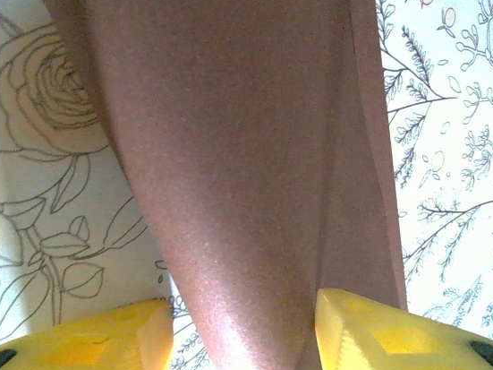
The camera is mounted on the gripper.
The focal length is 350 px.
**Robot self-check: advance 3 centimetres in gripper direction; still short of the bulging paper at (240,126)? Yes or no?**
no

**To get the tool pointing straight at the bulging paper at (240,126), which way do I go and by how much? Measure in cm. Roughly is fine. Count right and up as positive.**
+0, +5

